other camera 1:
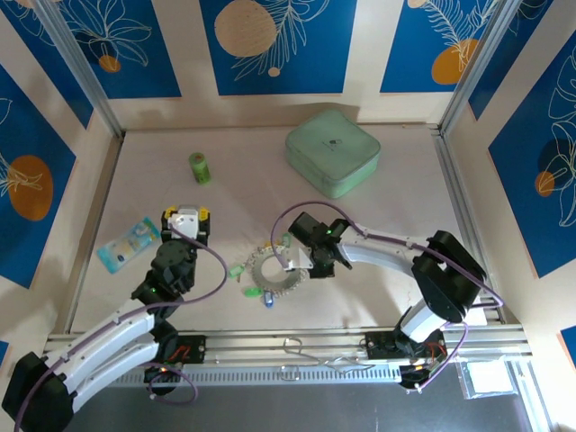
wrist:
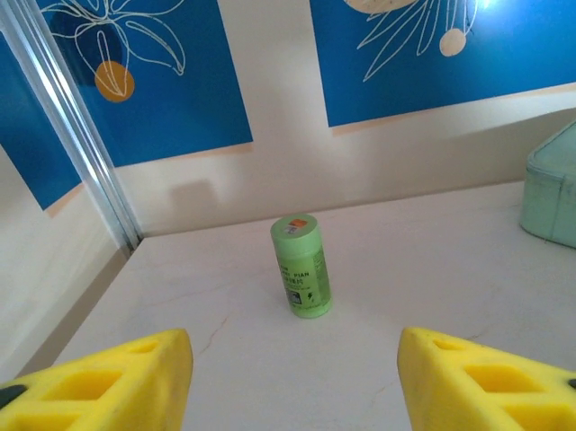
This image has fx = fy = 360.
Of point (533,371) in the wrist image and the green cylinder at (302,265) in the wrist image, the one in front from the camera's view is point (533,371) in the wrist image.
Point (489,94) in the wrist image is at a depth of 20.6 inches.
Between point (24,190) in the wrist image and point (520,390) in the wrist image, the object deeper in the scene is point (24,190) in the wrist image.
